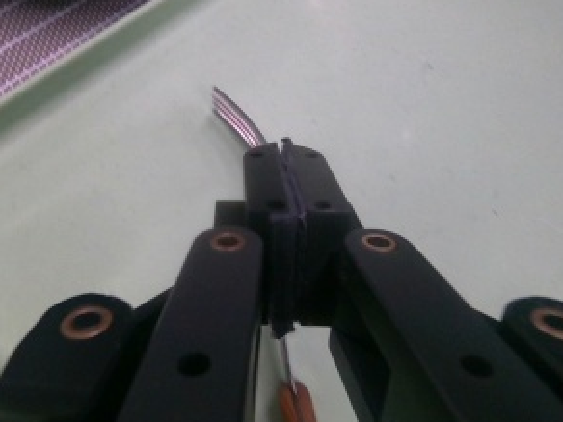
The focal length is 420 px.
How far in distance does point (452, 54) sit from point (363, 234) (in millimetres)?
155

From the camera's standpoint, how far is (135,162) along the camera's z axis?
0.148 meters

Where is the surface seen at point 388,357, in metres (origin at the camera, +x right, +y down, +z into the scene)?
(0.016, 0.023, 0.065)

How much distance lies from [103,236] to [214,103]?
0.066m

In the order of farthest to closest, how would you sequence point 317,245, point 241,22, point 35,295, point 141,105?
point 241,22 → point 141,105 → point 35,295 → point 317,245

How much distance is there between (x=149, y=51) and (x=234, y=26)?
3.7 cm

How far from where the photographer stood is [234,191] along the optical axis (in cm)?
15.6

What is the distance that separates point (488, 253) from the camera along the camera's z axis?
0.604 feet

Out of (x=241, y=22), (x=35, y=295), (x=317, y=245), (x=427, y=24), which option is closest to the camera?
(x=317, y=245)

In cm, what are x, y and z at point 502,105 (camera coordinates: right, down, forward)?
(10.4, -5.0, 20.6)

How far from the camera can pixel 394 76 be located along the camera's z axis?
0.628 feet

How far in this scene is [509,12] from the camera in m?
0.223

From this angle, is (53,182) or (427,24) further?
(427,24)

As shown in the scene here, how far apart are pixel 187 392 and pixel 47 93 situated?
0.428 feet

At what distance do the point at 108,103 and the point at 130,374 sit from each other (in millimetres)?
117

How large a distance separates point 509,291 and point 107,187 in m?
0.168

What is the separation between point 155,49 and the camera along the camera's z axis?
0.160m

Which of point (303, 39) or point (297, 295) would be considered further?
point (303, 39)

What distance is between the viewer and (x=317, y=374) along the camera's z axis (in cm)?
14.9

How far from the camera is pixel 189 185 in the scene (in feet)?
0.498

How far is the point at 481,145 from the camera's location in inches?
7.75

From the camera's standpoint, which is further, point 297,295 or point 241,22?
point 241,22

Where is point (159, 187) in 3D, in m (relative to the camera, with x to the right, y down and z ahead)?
(-0.044, -0.008, 0.148)
